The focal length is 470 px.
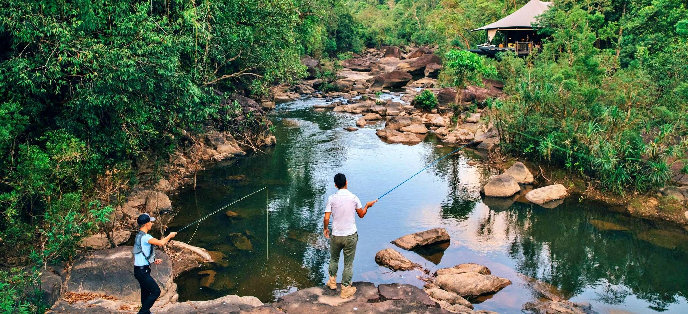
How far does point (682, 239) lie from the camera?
1210 cm

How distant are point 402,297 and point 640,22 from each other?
63.4ft

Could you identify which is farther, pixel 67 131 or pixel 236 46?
pixel 236 46

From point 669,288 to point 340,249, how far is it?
25.0ft

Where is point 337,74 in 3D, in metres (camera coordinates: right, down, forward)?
(-0.57, -7.14, 40.97)

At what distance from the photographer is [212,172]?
57.2ft

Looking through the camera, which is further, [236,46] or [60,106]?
[236,46]

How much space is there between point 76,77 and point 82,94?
67cm

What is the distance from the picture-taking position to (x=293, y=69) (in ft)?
63.4

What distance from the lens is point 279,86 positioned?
68.8 ft

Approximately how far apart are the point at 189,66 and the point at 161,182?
3.82 metres

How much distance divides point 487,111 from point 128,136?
52.6ft

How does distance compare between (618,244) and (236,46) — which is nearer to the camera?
(618,244)

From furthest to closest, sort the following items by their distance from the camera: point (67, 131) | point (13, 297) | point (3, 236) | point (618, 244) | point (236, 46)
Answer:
1. point (236, 46)
2. point (618, 244)
3. point (67, 131)
4. point (3, 236)
5. point (13, 297)

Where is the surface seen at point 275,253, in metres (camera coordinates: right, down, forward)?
(-1.60, 2.27, 11.10)

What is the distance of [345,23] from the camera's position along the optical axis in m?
52.4

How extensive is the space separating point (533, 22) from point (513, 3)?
38.7ft

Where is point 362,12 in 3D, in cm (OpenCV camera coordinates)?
(289, -2239, 7344)

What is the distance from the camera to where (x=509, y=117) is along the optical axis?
1750cm

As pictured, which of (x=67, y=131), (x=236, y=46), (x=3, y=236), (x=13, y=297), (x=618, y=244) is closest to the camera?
(x=13, y=297)

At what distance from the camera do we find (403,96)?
33812mm

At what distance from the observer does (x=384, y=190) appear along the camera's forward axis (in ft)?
50.6

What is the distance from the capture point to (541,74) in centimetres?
1750
